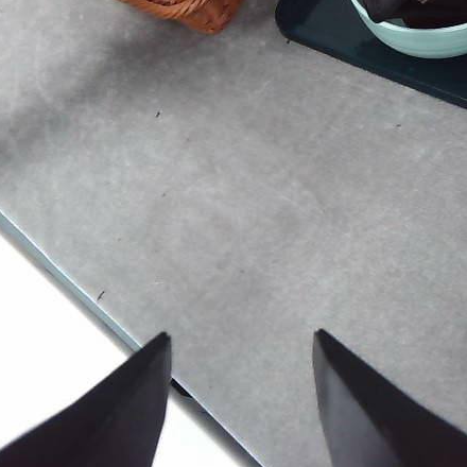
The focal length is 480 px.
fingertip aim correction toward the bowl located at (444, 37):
Right: 115 millimeters; up: 76 millimeters.
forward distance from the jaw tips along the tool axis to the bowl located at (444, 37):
189 millimeters.
